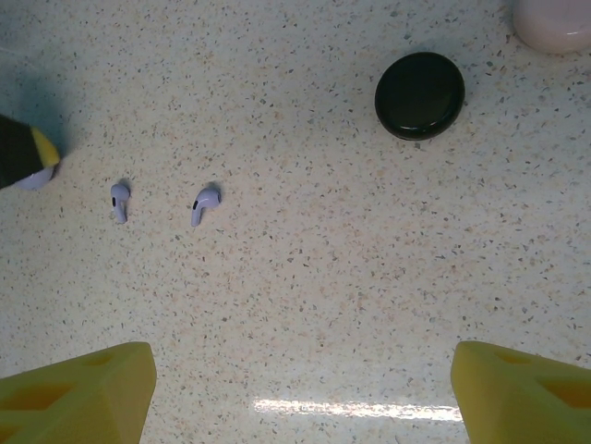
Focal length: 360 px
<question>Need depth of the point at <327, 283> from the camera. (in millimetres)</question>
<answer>Around 241 millimeters</answer>
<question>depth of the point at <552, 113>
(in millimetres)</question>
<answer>Around 194 millimeters</answer>
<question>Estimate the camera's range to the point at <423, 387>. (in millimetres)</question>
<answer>Around 219 millimeters</answer>
